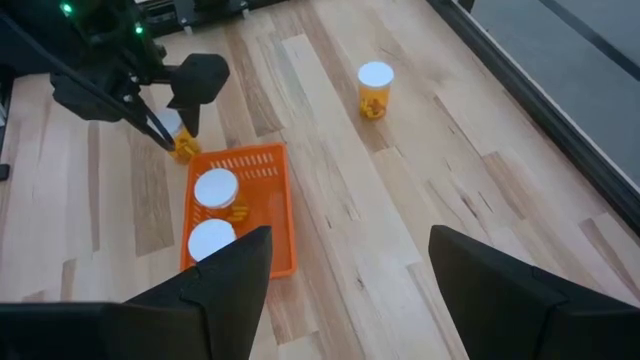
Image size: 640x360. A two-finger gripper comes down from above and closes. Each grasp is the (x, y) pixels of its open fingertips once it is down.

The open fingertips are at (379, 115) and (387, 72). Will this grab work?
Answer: Yes

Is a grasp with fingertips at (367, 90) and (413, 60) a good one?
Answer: No

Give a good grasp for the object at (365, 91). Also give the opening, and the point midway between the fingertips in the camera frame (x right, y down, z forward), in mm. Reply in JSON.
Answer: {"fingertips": [[349, 90], [398, 93]], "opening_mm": 63, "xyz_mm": [70, -119, 429]}

